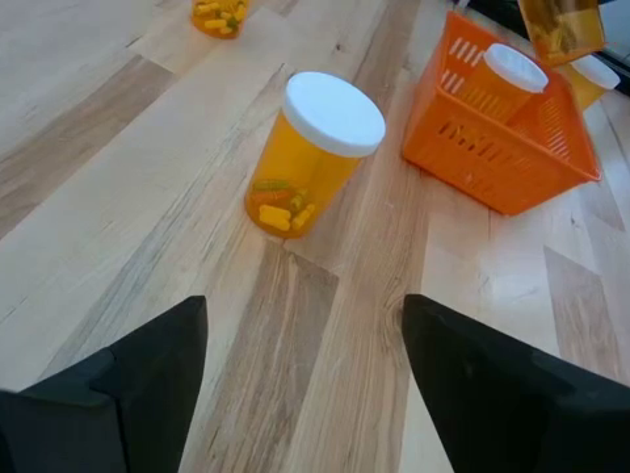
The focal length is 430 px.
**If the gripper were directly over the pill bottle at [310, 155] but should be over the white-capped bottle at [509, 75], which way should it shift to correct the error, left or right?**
Right

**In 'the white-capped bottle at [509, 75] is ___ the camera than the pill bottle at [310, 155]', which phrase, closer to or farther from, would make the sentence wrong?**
Closer to

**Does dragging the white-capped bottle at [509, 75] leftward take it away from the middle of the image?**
No

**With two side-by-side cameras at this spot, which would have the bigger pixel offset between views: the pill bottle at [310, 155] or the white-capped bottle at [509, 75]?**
The pill bottle

